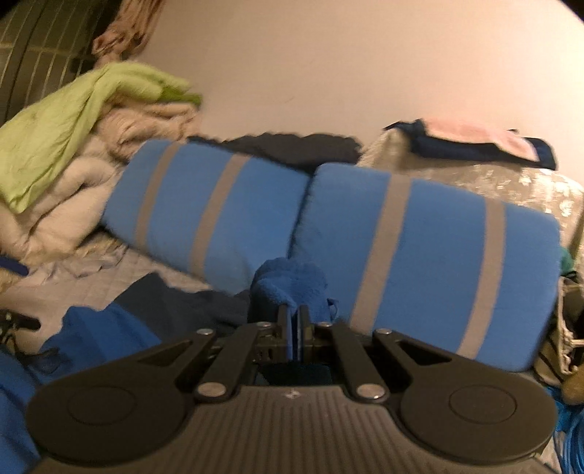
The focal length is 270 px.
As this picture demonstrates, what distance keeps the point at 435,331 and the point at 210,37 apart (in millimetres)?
1394

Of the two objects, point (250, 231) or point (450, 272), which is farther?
point (250, 231)

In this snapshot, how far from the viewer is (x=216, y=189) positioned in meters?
0.60

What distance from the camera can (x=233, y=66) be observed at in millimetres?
924

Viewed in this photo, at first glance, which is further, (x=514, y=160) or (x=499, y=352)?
(x=514, y=160)

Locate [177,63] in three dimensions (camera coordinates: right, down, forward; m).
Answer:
(-0.560, -0.918, 1.035)

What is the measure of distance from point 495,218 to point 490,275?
4.39 inches

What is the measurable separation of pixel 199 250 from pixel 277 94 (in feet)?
2.12

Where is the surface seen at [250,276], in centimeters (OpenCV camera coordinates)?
(-8.1, 5.7, 55.8)

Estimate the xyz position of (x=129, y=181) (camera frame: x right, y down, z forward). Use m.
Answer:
(-0.456, -0.190, 0.661)

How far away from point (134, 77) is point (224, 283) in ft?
2.33

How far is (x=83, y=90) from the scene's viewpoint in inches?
18.67

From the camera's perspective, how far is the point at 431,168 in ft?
1.81

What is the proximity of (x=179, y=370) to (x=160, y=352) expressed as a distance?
13 millimetres

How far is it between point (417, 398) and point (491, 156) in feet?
2.09

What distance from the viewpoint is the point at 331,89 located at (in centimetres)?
79.9

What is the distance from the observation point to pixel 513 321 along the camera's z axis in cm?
36.2

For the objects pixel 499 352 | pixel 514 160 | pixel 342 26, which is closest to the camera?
pixel 499 352

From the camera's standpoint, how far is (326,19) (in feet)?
2.43

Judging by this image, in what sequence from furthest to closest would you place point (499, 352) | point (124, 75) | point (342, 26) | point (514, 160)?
point (342, 26)
point (124, 75)
point (514, 160)
point (499, 352)

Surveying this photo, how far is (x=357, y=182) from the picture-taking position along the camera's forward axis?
523 millimetres

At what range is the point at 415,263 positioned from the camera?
448 mm

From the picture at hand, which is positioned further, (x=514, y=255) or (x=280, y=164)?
(x=280, y=164)
